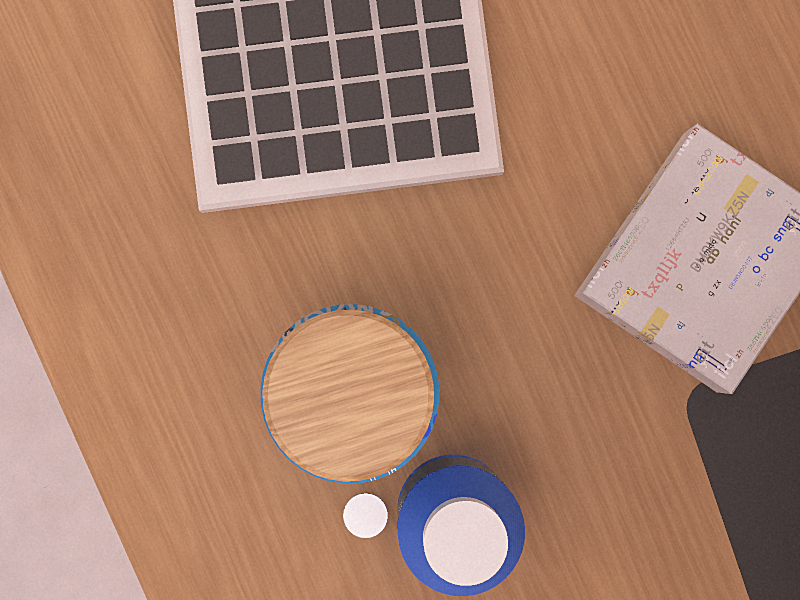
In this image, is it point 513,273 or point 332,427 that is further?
point 513,273

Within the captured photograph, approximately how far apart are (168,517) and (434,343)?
0.446ft

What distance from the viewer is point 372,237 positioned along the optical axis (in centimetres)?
58.3

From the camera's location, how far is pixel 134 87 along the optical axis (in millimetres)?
585

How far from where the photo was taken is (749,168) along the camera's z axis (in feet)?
1.824

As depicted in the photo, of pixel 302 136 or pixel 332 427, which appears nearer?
pixel 332 427

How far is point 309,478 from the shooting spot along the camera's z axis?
57.9 centimetres

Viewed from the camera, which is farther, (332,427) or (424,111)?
(424,111)

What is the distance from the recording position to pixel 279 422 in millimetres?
450

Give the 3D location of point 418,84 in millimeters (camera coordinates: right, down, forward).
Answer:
(8, -91, 568)

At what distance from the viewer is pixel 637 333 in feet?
1.851

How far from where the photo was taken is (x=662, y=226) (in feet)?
1.820

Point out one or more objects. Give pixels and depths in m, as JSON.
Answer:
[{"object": "jar", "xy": [349, 393], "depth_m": 0.451}, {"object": "coin", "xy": [365, 515], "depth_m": 0.576}]

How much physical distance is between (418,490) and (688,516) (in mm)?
138

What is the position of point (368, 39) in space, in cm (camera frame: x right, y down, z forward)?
(-1.3, -11.0, 56.9)

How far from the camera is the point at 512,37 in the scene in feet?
1.924

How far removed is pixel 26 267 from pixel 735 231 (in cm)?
30.0

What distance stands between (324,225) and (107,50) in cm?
12.1
